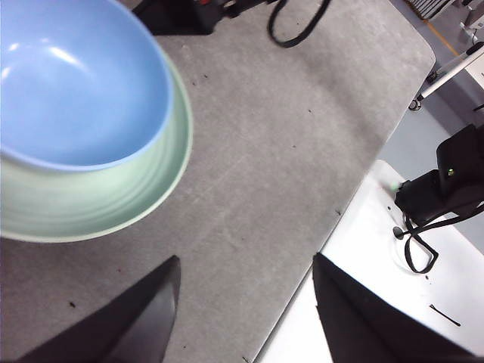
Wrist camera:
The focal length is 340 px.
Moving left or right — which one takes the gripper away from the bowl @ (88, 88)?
Right.
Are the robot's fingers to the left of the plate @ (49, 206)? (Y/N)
N.
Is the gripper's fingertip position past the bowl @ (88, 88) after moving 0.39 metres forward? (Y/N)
Y.
